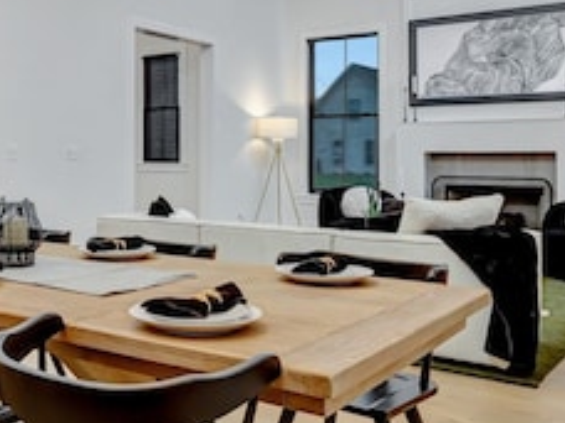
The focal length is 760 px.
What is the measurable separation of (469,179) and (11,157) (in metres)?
4.69

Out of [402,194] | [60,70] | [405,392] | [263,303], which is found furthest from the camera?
[402,194]

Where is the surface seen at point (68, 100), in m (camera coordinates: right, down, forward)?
(-1.68, -0.87, 5.74)

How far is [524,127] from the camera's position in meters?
7.68

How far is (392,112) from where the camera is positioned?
331 inches

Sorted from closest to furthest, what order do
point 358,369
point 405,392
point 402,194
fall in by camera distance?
point 358,369 < point 405,392 < point 402,194

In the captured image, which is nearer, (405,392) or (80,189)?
(405,392)

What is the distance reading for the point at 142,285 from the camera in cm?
191

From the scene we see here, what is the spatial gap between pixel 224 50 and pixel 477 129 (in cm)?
260

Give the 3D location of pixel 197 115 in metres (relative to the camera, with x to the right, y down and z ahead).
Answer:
(-0.92, -1.03, 7.97)

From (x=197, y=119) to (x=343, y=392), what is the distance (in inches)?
271

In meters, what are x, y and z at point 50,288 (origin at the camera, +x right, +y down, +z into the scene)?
(-0.57, 0.19, 1.85)

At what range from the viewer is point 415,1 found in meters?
8.21

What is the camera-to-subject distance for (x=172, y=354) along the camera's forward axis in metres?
1.37

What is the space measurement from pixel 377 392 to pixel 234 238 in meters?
1.90

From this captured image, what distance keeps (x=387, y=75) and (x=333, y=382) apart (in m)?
7.46

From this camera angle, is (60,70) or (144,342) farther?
(60,70)

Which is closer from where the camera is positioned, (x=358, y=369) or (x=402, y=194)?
(x=358, y=369)

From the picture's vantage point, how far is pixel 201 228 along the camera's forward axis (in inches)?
163

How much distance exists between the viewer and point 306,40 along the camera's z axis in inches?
346

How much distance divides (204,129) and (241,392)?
6.70 metres

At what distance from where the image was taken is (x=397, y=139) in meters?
8.22

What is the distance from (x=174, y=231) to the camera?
4204 mm
